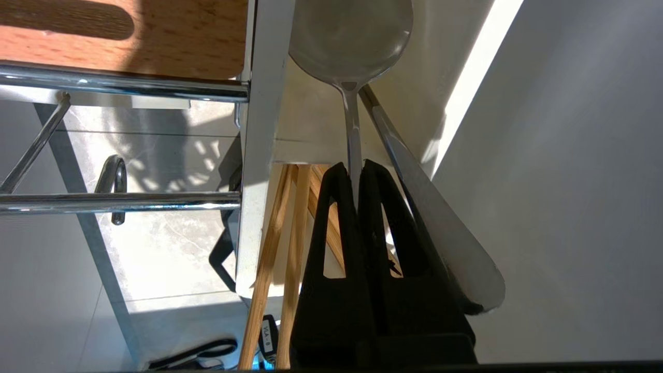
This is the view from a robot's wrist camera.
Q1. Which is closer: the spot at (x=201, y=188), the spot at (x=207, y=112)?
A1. The spot at (x=207, y=112).

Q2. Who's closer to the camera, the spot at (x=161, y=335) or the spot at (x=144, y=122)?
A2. The spot at (x=144, y=122).

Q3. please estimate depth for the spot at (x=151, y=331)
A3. Approximately 120.3 centimetres.

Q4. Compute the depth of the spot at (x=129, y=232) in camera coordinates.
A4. Approximately 88.6 centimetres.

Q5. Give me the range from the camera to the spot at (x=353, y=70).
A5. Approximately 13.4 centimetres.

